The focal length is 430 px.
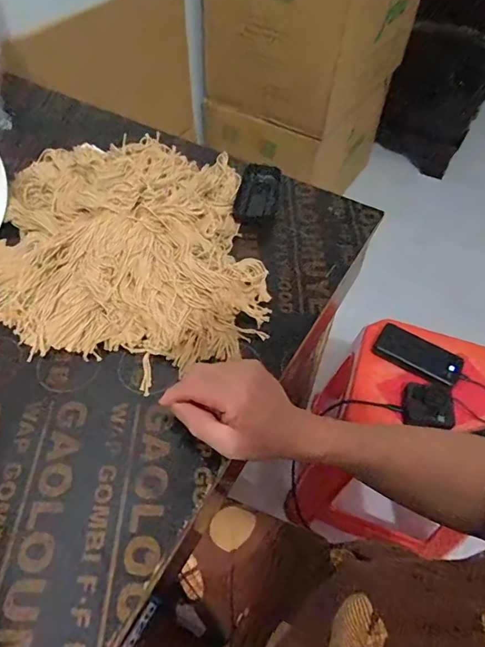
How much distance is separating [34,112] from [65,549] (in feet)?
2.132

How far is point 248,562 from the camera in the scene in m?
0.530

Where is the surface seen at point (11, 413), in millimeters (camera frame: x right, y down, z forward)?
(-219, 85, 403)

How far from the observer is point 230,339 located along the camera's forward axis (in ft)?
1.474

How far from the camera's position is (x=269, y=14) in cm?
123.8

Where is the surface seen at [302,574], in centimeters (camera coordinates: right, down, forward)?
(7.0, 29.3, 51.5)

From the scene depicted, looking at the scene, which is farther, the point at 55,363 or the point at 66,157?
the point at 66,157

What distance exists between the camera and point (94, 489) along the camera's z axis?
0.364m

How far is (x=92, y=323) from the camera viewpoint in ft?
1.479

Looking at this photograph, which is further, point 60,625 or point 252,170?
point 252,170

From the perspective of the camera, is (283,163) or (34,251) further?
(283,163)

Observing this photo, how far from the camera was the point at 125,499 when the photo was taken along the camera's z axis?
361 mm

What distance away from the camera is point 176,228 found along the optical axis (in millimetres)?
483

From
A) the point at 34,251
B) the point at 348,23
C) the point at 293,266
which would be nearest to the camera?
the point at 34,251

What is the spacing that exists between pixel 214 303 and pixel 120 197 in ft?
0.583

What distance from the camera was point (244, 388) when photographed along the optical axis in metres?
0.363

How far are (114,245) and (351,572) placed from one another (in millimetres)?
458

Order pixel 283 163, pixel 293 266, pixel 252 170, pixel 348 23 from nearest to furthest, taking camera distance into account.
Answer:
1. pixel 293 266
2. pixel 252 170
3. pixel 348 23
4. pixel 283 163

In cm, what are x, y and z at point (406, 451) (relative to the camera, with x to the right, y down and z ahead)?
(15.3, 12.0, 41.3)

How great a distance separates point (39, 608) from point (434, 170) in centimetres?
229.8

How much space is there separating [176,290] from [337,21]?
4.143ft

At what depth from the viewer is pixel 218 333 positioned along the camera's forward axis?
0.448 meters

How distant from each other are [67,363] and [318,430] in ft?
0.849
